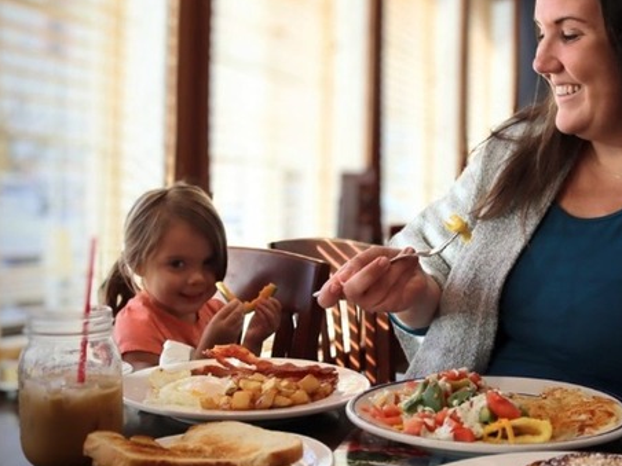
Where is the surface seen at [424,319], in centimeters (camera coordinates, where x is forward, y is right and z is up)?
(104, 15, -12)

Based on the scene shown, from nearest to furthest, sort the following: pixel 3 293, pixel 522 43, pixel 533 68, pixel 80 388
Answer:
pixel 80 388, pixel 3 293, pixel 533 68, pixel 522 43

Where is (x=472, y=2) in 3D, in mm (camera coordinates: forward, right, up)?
(2248, 475, 681)

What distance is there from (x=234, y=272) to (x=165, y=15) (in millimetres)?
780

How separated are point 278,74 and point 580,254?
1.47 meters

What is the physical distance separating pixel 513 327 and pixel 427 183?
1639mm

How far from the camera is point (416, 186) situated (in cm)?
272

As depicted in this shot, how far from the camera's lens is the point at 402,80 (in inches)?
112

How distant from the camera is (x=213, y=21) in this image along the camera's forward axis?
1785mm

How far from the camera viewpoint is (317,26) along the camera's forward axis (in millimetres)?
2567

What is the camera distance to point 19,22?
1124 mm

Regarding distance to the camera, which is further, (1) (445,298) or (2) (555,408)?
(1) (445,298)

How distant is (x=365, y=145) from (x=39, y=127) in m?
1.79

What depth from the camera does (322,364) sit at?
2.63 ft

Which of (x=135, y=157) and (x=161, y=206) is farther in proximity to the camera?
(x=135, y=157)

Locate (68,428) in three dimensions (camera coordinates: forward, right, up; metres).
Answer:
(0.56, -0.17, -0.13)

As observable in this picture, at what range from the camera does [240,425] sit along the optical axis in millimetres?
586

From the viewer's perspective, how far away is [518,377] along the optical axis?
84 cm

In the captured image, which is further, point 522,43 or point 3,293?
point 522,43

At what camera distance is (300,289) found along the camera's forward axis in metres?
1.07

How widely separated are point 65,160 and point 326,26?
168 centimetres

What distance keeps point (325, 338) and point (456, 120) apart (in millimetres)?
1431

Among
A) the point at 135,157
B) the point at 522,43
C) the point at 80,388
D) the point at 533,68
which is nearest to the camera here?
the point at 80,388
